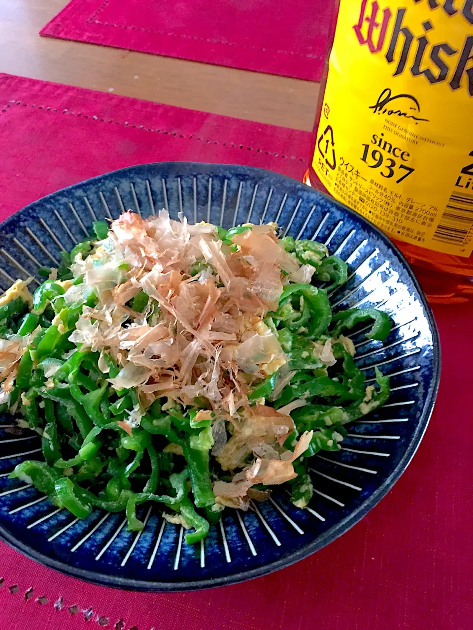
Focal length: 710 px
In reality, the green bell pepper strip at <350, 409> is 8 mm wide.
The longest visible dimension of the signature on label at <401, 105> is 29 mm.
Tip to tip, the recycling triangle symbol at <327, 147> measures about 25 mm.
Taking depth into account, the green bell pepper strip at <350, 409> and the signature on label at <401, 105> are 150 mm apart.
